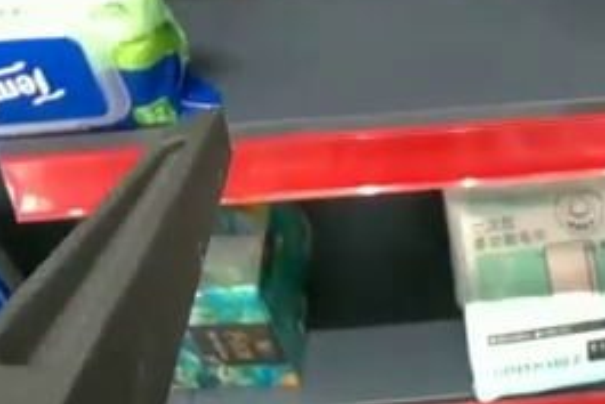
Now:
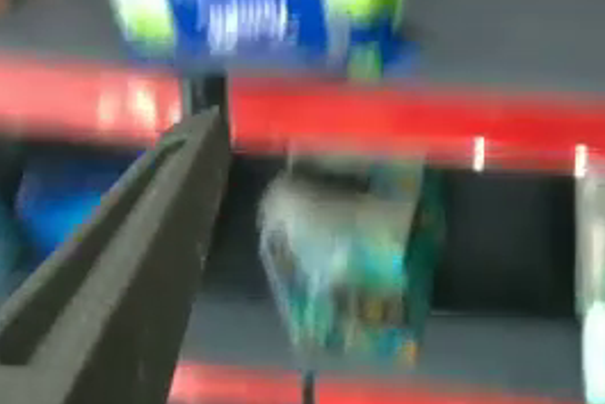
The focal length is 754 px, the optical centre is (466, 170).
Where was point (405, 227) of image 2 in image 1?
[256, 259]
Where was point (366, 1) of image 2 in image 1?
[138, 48]
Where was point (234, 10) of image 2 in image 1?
out of view
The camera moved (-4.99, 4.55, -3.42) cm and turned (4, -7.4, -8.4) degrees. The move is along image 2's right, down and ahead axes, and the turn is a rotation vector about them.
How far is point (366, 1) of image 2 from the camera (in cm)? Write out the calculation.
Match in image 1: (138, 48)
Lens distortion: small
Without the rotation = (138, 48) rotated by (-4, 7.4, 8.4) degrees = (267, 68)
Parallax in x = 267 - 366 = -99 px
Pixels from centre = 267 - 466 = -199 px
Depth = (focal length · move right - pixels from centre · move ahead) / parallax = (754 · (-4.99) - (-199) · (-3.42)) / (-99) = (-3762.46 - 680.58) / (-99) = -4443.04 / (-99) = 44.9 cm
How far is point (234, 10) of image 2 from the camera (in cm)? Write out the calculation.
Match in image 1: out of view, so can't triangulate
Depth by eye ≈ 43.6 cm
